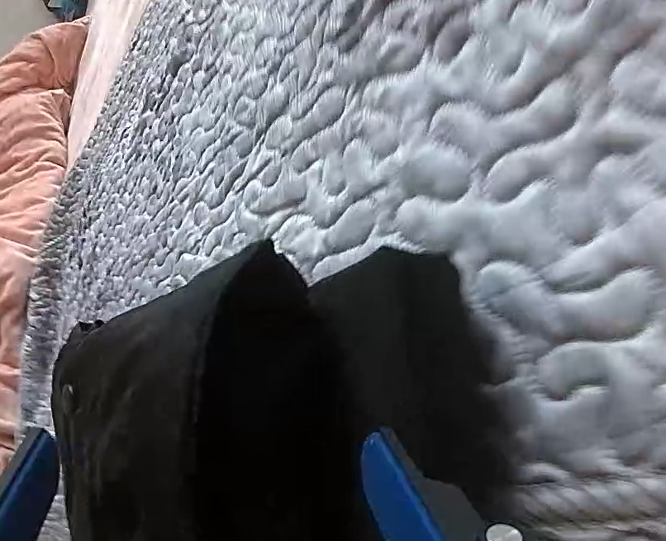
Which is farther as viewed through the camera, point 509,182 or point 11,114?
point 11,114

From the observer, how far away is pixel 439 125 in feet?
0.571

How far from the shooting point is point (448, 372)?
6.09 inches

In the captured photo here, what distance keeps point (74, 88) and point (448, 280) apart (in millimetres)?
1529

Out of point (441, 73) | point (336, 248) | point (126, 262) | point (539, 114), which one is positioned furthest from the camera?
point (126, 262)

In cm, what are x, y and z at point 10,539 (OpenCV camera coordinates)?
(-5.3, 4.7, 6.5)

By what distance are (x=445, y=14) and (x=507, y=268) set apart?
0.331ft

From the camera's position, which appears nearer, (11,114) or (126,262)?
(126,262)

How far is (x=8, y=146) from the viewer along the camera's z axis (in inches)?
44.38

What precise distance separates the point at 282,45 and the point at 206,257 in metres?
0.143

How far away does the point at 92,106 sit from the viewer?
927 mm

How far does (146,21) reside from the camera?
586mm

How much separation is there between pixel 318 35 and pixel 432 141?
0.366 ft

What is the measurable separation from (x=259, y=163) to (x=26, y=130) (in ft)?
4.023

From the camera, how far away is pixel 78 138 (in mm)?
1046

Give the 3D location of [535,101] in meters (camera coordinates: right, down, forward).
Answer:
(0.065, -0.052, 0.142)

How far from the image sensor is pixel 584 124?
0.130m

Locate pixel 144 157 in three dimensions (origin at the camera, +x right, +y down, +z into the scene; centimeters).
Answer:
(-18.8, -11.9, 48.3)

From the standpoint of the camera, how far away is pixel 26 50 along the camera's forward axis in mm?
1287

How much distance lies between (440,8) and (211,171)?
0.665 ft

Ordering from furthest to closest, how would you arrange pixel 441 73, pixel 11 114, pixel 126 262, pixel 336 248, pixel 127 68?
pixel 11 114, pixel 127 68, pixel 126 262, pixel 336 248, pixel 441 73

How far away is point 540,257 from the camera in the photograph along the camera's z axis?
138mm

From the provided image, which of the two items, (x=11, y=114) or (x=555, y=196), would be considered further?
(x=11, y=114)
